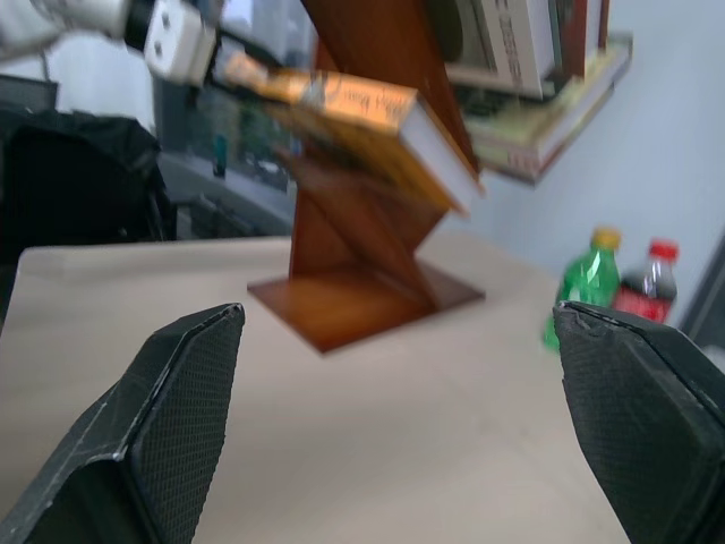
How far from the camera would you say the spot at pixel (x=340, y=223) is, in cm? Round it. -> 58cm.
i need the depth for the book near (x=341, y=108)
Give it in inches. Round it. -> 13in.
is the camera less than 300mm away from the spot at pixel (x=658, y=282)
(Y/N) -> N.
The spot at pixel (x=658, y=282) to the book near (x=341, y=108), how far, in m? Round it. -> 0.39m.
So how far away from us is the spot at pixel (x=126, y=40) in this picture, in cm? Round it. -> 38cm.
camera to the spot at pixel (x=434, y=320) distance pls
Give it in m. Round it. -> 0.56m.
